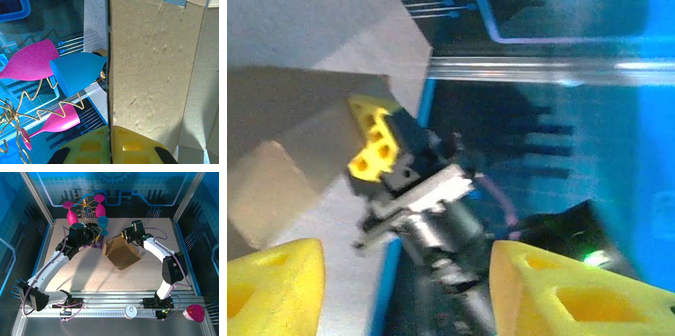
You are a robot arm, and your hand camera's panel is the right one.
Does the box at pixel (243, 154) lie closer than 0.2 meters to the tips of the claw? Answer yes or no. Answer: Yes
